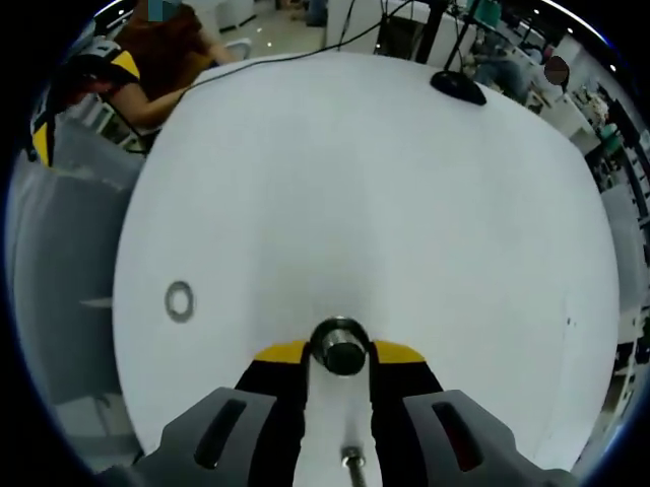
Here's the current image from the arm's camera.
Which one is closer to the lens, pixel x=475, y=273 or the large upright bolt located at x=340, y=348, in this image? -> The closer one is the large upright bolt located at x=340, y=348.
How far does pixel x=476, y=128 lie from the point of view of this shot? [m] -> 0.221 m or so.
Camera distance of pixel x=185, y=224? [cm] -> The camera is 16.7 cm from pixel x=185, y=224.
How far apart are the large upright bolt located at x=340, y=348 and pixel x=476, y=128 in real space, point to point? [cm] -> Straight line: 32.4 cm.
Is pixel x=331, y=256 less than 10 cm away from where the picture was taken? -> no
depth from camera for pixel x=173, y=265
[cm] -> I'd say 15.6 cm.
